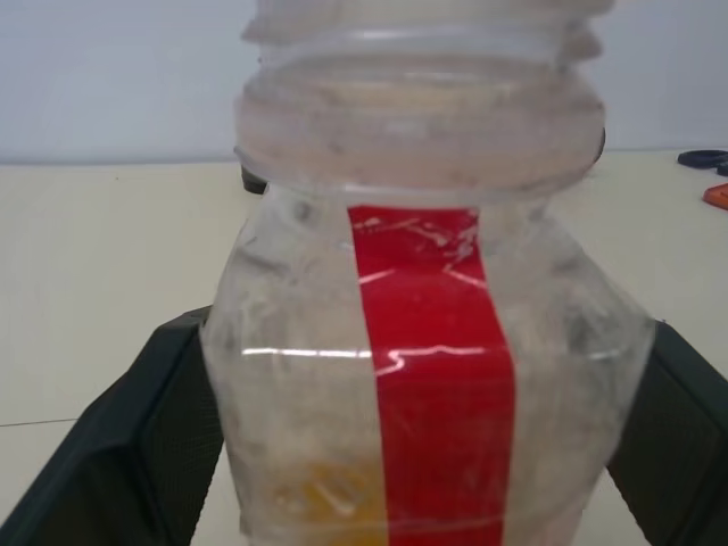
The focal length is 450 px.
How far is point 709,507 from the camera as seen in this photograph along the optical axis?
6.2 centimetres

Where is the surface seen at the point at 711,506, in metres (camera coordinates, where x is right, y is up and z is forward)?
(0.048, -0.033, 0.062)

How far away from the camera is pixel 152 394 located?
2.44 inches

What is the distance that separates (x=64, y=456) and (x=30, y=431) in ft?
0.592

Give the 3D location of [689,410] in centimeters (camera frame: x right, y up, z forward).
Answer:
(4.7, -2.0, 6.4)

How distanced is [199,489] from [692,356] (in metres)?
0.082

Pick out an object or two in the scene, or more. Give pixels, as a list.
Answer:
- red label strip (438,375)

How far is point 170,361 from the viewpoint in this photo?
0.067 m

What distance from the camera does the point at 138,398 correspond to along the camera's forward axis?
0.061 metres

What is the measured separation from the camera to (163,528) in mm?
63

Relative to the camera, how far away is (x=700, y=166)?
0.525 m

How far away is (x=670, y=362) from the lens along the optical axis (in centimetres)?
7.0

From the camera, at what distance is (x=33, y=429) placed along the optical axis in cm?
19.5
